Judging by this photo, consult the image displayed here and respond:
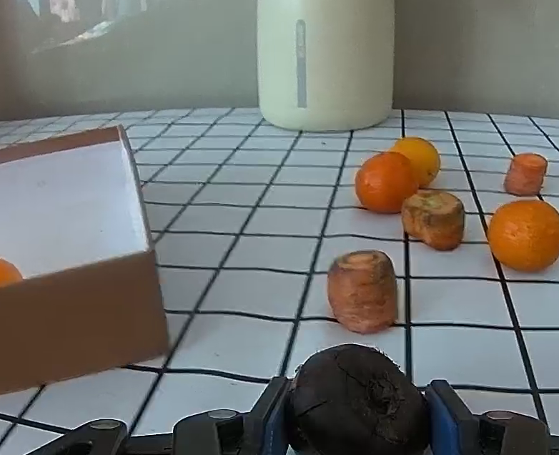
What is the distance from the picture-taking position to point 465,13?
54.4cm

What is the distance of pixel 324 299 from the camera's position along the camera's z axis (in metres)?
0.240

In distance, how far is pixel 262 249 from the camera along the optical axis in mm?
289

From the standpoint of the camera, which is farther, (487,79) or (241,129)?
(487,79)

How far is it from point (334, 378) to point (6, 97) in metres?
0.750

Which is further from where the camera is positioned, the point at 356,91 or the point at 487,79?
the point at 487,79

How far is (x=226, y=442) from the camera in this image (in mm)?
101

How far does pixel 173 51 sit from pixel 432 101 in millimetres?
320

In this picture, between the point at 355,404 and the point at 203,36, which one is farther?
the point at 203,36

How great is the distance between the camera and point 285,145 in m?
0.463

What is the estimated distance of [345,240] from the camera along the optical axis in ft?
0.961

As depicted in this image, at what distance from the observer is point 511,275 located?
0.247 m

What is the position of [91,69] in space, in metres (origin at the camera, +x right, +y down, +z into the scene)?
(-0.254, -0.211, 0.663)

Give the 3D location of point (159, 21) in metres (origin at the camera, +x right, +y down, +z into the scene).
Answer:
(-0.154, -0.254, 0.621)

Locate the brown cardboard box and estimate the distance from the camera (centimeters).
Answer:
(4, 335), 18.0 centimeters

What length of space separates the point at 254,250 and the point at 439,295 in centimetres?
10.3

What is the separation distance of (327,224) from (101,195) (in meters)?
0.167

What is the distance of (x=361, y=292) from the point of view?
20.7 centimetres
